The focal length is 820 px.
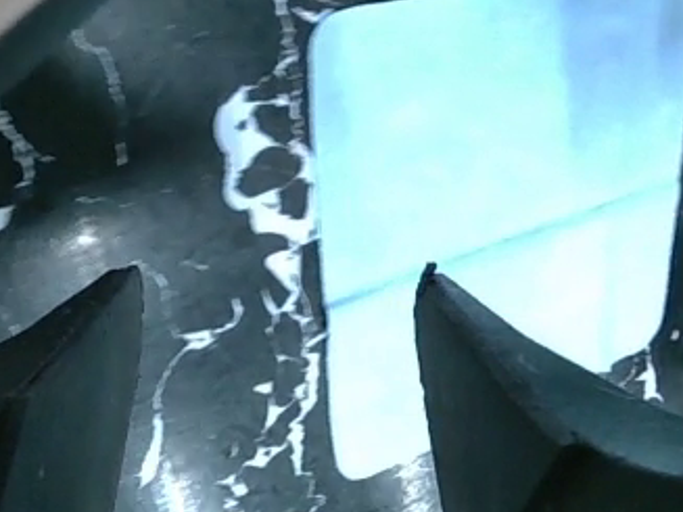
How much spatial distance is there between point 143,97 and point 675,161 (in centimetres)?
18.8

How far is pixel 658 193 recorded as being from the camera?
27.6 centimetres

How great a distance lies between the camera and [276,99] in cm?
18.3

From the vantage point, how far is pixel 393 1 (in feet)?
0.629

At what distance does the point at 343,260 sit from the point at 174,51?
7.2 centimetres

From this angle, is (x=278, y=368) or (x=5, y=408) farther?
(x=278, y=368)

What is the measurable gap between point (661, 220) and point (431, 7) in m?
0.129

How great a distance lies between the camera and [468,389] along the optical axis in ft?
0.368

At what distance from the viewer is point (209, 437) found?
0.207 m

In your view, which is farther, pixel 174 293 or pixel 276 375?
pixel 276 375

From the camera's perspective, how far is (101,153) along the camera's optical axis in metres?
0.165

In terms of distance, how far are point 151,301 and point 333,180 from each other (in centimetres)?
5.3

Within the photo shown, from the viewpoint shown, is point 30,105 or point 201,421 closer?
point 30,105

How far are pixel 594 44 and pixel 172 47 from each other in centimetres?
12.9

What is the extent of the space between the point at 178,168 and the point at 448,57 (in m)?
0.077

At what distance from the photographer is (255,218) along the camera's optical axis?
7.55 inches

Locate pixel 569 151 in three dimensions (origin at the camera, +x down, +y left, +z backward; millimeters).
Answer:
(-31, -67, -244)

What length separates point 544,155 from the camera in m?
0.239

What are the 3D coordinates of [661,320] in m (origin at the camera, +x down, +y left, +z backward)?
(0.023, -0.114, -0.303)

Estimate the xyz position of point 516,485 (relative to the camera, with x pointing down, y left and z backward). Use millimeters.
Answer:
(24, -19, -91)

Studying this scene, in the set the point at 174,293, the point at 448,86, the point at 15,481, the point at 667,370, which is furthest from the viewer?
the point at 667,370

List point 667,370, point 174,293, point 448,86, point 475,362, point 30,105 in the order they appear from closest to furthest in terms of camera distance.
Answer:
point 475,362, point 30,105, point 174,293, point 448,86, point 667,370

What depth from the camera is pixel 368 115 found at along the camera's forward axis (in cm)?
19.9
